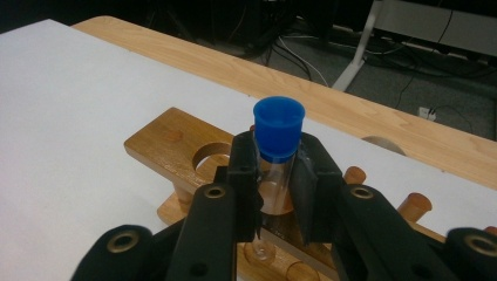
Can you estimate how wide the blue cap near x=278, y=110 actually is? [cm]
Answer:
1.3 centimetres
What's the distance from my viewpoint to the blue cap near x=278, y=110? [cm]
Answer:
7.3 centimetres
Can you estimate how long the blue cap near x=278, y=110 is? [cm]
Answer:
2.0 centimetres
